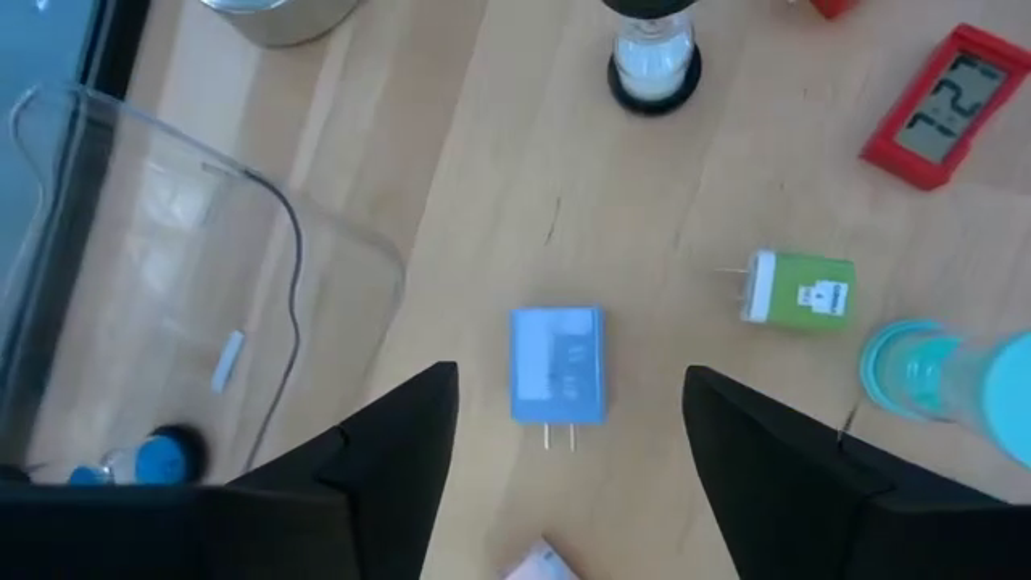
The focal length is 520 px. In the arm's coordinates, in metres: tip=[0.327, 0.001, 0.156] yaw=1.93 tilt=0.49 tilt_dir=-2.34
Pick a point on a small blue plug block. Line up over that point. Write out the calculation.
Small blue plug block: pixel (561, 363)
Where the gripper would land: (612, 360)
Gap right in the image ~ -0.022 m
Gap up in the image ~ 0.000 m
Image right, in the arm's axes = (cos(yaw), sin(yaw)) = (cos(1.93), sin(1.93)) = (-0.352, 0.936)
Image up, in the arm's axes = (-sin(yaw), cos(yaw)) = (-0.936, -0.352)
Move = gap right * image right + gap up * image up = -0.022 * (-0.352, 0.936) + 0.000 * (-0.936, -0.352) = (0.008, -0.021) m
Target = tip + move = (0.327, 0.001) + (0.008, -0.021) = (0.335, -0.020) m
Distance to move = sqrt(0.008**2 + (-0.021)**2) = 0.022 m
Already lined up (within 0.02 m)? 0.022 >= 0.02, so no
